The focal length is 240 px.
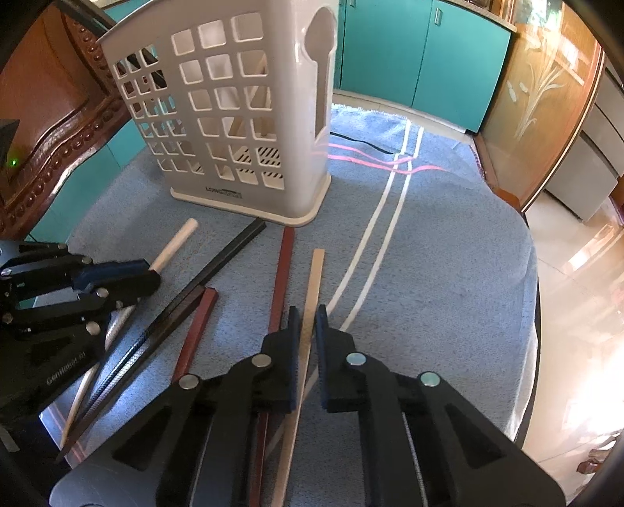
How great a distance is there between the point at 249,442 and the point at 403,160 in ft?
0.705

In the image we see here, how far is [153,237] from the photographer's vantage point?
15.9 cm

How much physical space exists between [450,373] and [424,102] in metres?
1.422

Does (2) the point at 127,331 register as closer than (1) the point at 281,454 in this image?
No

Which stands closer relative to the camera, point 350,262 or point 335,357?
point 335,357

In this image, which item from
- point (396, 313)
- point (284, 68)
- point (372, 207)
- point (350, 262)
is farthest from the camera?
point (372, 207)

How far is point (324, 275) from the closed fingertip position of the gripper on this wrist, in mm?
28

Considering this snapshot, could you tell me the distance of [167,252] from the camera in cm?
14.8

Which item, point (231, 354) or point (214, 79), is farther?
point (231, 354)

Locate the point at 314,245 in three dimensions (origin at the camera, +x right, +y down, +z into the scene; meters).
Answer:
(0.004, -0.005, 0.153)

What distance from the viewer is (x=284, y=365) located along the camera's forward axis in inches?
3.24

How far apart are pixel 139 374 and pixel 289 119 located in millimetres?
165

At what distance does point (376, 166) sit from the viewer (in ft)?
0.617

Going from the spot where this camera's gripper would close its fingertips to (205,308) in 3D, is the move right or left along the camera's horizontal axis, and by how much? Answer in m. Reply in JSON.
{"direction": "left", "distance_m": 0.060}

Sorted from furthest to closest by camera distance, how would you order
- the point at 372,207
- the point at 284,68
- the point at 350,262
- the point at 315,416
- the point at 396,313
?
the point at 372,207
the point at 350,262
the point at 396,313
the point at 315,416
the point at 284,68

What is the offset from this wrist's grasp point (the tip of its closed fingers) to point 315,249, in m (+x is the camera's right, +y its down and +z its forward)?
(0.003, -0.039, 0.020)

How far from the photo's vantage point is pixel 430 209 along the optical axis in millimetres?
153

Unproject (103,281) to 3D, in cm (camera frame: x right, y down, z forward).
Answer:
(-11.9, 1.7, 10.2)

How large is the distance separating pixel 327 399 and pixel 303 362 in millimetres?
49

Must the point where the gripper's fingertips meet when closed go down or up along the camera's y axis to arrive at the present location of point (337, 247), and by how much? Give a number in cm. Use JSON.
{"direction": "up", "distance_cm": 4.0}

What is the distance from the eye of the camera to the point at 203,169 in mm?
145

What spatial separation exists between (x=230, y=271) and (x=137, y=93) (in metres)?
0.134

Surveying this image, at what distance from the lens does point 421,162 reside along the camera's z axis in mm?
178

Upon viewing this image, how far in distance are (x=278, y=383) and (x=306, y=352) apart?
0.149 feet

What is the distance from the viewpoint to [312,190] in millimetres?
154

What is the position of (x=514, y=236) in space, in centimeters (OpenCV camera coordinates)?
(14.7, -1.2, 12.5)

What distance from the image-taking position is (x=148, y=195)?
180 millimetres
